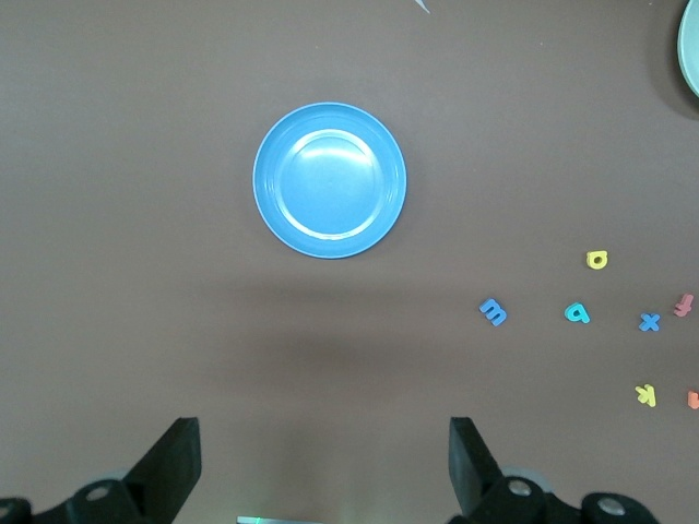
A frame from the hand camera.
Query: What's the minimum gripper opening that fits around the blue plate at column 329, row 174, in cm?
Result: ~19.6 cm
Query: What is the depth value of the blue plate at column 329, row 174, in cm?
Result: ~55.8 cm
